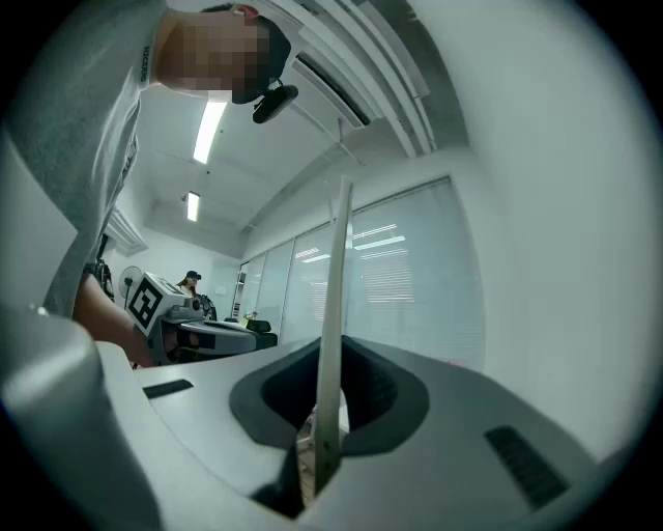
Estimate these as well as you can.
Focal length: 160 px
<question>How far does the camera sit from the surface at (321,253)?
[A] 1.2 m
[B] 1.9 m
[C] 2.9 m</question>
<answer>B</answer>
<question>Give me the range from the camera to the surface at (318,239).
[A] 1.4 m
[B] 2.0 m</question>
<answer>B</answer>
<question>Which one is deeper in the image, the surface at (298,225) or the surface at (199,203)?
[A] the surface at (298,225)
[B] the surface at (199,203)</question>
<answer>B</answer>
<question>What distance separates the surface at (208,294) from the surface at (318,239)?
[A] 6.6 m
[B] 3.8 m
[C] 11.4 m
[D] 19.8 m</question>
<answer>B</answer>
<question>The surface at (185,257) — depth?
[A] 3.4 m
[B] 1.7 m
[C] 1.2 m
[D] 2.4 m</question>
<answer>A</answer>
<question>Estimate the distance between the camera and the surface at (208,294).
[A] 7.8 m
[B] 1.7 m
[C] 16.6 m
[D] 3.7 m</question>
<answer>D</answer>
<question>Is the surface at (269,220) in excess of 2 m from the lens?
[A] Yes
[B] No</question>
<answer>A</answer>
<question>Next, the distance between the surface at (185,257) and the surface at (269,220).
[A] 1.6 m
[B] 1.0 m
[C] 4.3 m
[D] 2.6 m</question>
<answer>D</answer>
